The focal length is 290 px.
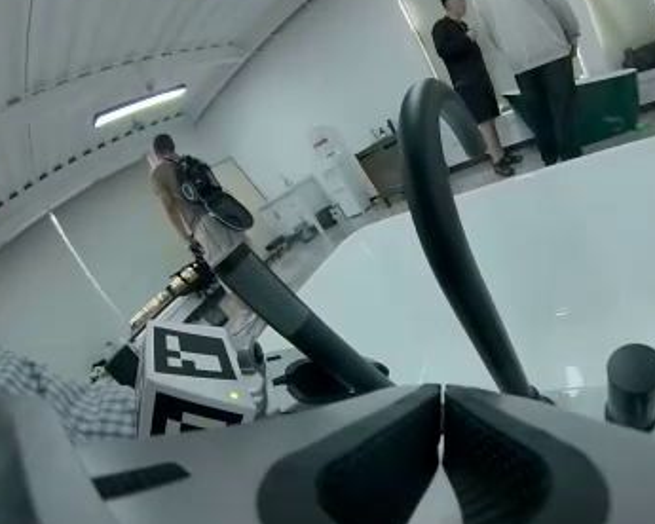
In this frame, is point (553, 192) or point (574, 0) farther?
point (574, 0)

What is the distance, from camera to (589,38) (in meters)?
1.528

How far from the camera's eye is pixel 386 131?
3.411 meters

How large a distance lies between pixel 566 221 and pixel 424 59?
9.971 feet

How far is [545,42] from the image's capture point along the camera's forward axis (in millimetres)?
1103

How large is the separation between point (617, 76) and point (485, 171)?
160.9cm

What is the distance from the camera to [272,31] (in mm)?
3215

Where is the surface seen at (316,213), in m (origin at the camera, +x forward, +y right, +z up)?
(4.381, -0.182, 0.712)

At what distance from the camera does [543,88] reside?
1.332m

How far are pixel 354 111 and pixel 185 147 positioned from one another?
10.154ft

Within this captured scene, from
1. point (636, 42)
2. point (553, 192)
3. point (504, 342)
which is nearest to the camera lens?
point (504, 342)

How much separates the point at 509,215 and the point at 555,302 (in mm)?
315

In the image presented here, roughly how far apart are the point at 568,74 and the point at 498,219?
1522 millimetres

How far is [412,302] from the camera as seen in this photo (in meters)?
0.997

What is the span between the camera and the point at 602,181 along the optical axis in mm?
484

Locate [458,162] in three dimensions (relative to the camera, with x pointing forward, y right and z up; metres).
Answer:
(3.082, 1.517, 1.225)

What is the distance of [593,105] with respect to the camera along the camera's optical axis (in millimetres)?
1464

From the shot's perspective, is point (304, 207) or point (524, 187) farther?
point (304, 207)

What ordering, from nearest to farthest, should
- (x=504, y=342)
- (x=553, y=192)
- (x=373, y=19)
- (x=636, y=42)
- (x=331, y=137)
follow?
(x=504, y=342) → (x=553, y=192) → (x=636, y=42) → (x=373, y=19) → (x=331, y=137)

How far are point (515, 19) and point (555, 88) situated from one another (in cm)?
52.2

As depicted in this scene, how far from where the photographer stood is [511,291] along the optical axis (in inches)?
30.28

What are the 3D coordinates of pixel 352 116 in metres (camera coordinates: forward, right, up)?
(3.534, 0.228, 1.875)

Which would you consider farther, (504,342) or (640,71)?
(640,71)
